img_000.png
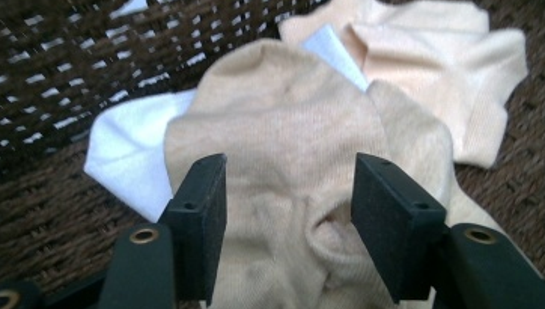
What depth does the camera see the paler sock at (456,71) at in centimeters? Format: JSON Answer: {"result_cm": 17.5}
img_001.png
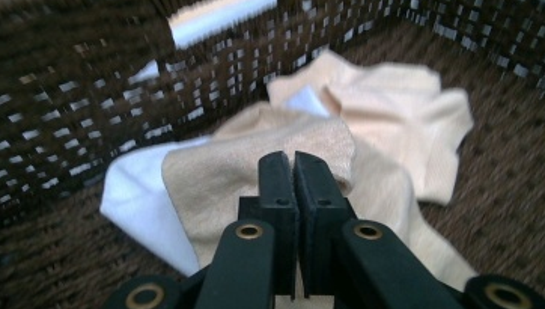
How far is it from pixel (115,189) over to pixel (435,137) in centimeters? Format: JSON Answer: {"result_cm": 19.4}
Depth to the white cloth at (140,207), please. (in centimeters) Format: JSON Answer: {"result_cm": 17.2}
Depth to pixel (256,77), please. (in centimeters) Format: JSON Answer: {"result_cm": 24.0}
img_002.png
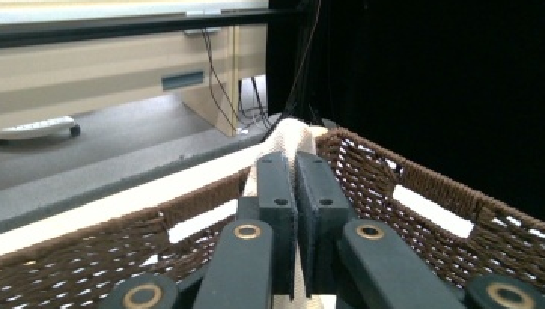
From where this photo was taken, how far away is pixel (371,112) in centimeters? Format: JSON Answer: {"result_cm": 147.9}
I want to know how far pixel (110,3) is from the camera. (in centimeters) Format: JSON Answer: {"result_cm": 117.6}
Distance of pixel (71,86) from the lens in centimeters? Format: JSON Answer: {"result_cm": 125.0}
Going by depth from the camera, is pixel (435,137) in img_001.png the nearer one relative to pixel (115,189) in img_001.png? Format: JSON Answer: {"result": false}
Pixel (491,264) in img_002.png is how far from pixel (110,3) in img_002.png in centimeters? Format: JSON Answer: {"result_cm": 134.9}
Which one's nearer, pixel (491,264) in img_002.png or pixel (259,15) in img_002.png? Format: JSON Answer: {"result": "pixel (491,264) in img_002.png"}
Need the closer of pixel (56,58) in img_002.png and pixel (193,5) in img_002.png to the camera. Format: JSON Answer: {"result": "pixel (56,58) in img_002.png"}
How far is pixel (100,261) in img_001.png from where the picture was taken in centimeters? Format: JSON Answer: {"result_cm": 17.5}
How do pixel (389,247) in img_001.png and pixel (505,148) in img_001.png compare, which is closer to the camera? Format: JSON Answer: {"result": "pixel (389,247) in img_001.png"}
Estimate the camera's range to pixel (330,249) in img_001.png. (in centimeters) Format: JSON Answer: {"result_cm": 8.0}
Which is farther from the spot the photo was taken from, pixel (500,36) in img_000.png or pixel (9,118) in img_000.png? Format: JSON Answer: {"result": "pixel (500,36) in img_000.png"}
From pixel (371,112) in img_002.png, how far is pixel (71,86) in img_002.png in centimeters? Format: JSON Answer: {"result_cm": 125.3}
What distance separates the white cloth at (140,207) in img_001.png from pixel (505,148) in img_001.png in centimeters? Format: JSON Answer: {"result_cm": 23.5}
